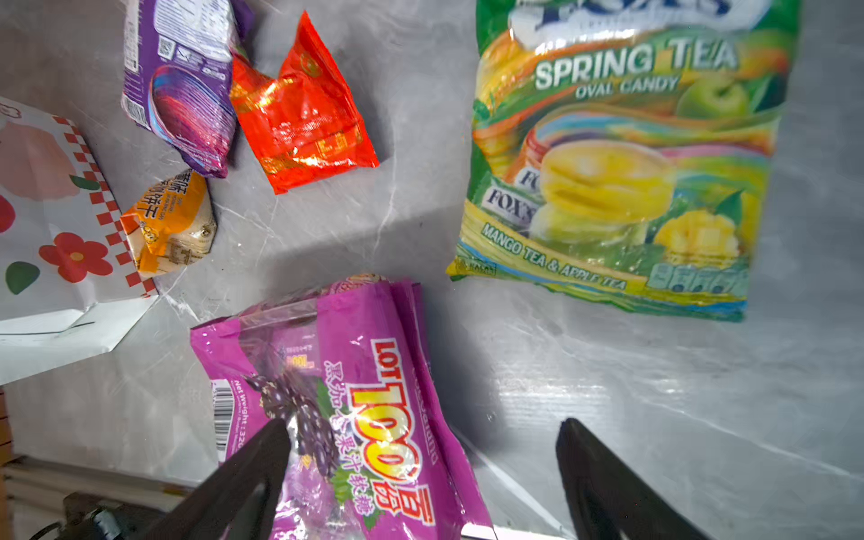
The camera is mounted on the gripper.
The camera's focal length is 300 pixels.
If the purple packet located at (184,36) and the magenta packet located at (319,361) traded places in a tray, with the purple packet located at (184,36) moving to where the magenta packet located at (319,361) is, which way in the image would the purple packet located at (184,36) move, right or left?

Right

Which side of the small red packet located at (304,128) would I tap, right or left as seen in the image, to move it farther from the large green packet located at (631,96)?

Right

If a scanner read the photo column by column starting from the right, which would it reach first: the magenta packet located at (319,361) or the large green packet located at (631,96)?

The large green packet

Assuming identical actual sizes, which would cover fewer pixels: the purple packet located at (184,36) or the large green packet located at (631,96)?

The purple packet

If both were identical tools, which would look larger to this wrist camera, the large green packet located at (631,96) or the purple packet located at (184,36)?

The large green packet

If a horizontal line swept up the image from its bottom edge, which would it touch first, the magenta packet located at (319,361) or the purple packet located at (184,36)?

The magenta packet

